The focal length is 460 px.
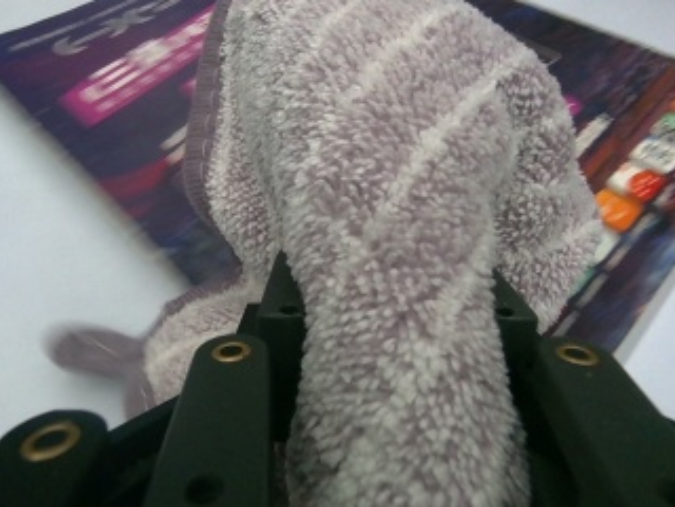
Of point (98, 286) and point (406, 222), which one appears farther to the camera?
point (98, 286)

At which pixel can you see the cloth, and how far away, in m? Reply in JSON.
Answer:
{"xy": [391, 199], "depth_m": 0.074}

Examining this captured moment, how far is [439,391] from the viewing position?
6.1 centimetres

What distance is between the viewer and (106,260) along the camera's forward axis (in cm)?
15.0

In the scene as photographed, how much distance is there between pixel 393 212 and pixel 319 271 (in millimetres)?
15

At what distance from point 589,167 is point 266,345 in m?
0.126

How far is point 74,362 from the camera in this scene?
131 millimetres

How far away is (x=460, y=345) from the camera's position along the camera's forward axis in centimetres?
6.5

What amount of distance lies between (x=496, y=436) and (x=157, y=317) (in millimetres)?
106

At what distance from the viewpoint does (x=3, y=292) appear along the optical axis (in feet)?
0.479

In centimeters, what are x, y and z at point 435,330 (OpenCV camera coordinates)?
(1.4, 1.1, 6.5)

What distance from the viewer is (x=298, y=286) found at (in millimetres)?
79

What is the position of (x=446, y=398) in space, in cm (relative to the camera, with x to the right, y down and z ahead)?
(1.4, 1.9, 6.1)

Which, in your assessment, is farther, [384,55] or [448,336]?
[384,55]

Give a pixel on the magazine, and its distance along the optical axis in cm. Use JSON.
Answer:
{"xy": [671, 136], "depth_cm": 15.2}

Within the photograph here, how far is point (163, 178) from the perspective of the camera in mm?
156

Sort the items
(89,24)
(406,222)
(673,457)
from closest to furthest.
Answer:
(673,457), (406,222), (89,24)

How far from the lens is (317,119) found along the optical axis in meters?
0.082
